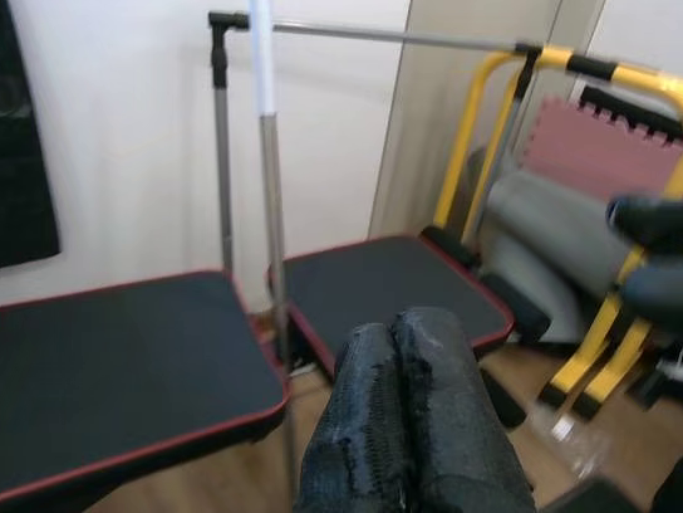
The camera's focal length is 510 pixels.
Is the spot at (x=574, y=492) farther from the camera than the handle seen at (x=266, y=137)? Yes.
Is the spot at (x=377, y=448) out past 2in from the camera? Yes.
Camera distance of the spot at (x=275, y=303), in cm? The spot at (x=275, y=303) lies at roughly 64cm from the camera.
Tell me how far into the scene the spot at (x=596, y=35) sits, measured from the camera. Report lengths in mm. The camera sees the spot at (x=596, y=35) at a depth of 1281mm.
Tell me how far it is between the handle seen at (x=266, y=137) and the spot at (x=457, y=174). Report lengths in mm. The direct distance between the handle seen at (x=266, y=137) and the spot at (x=457, y=174) works out to 749mm.
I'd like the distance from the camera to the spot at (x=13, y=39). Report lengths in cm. In this image, the depth of the spot at (x=13, y=39) is roughly 67cm.
